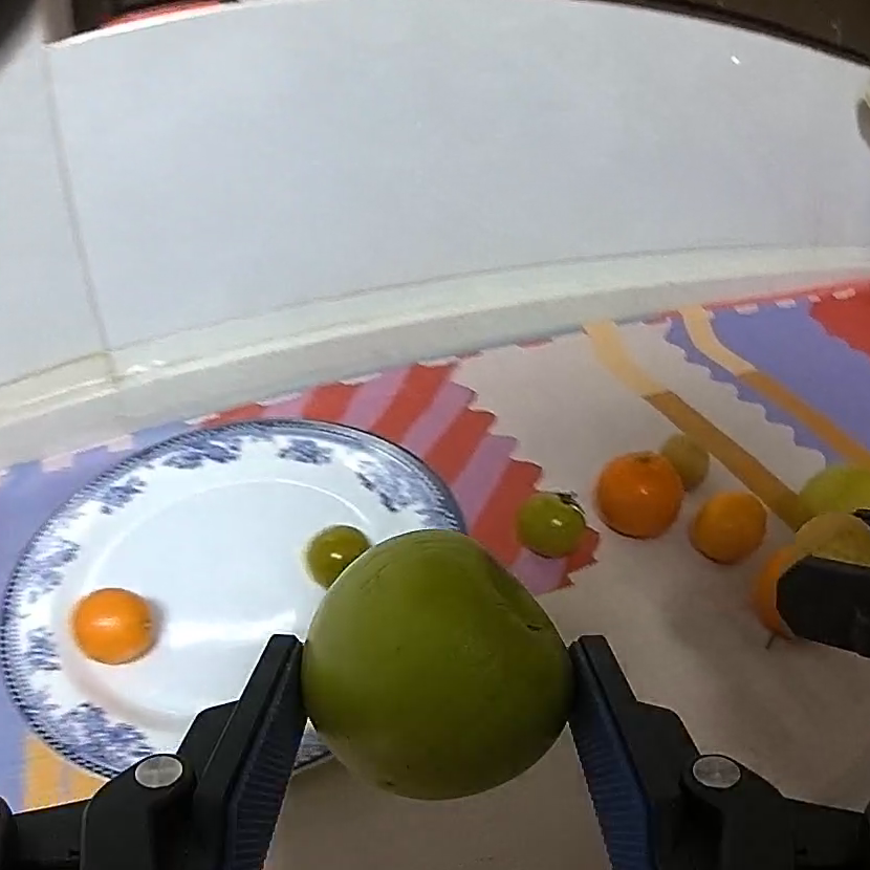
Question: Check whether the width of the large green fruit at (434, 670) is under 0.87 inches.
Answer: No.

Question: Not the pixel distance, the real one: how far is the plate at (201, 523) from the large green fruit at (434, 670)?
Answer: It comes to 9.3 inches.

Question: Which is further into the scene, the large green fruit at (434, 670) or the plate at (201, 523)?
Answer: That would be the plate.

